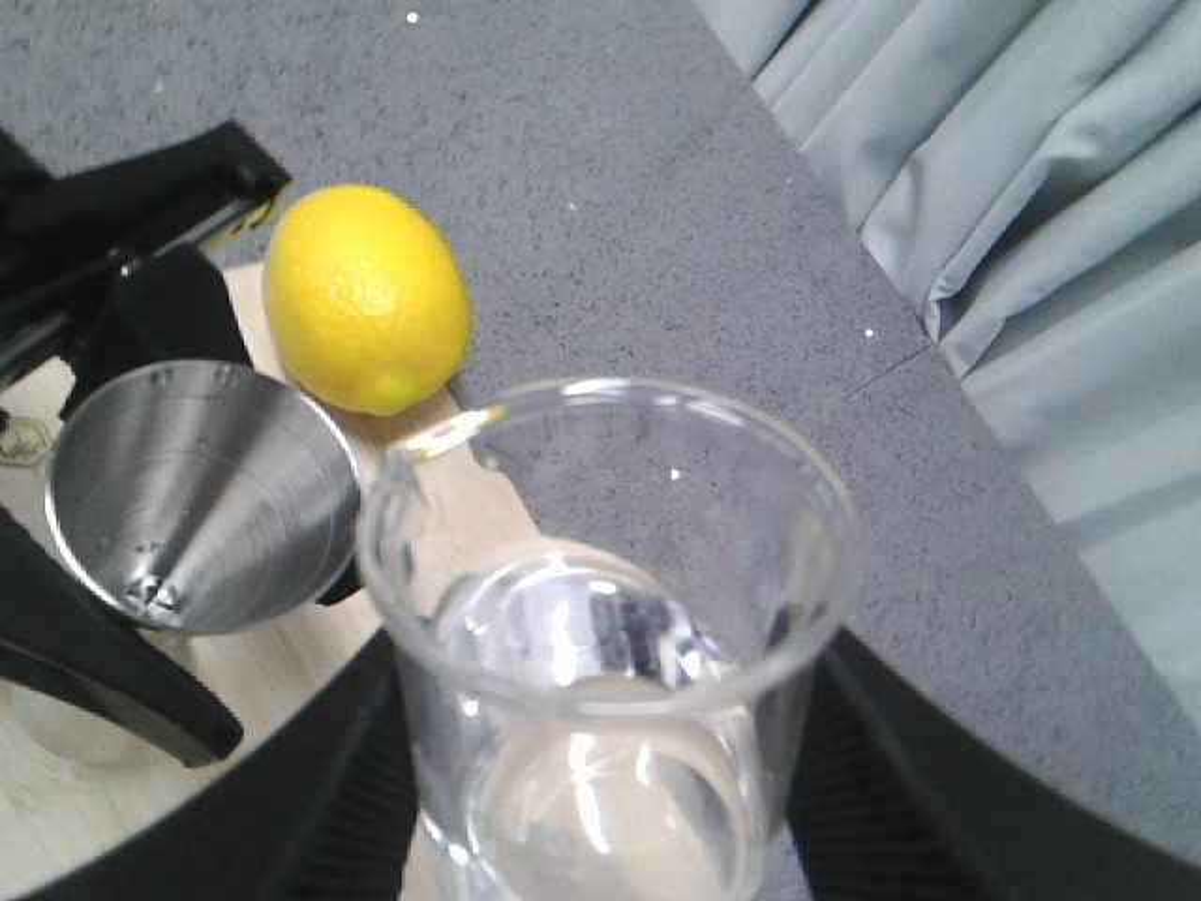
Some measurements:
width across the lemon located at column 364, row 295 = 6.2 centimetres
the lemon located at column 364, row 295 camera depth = 28.1 centimetres
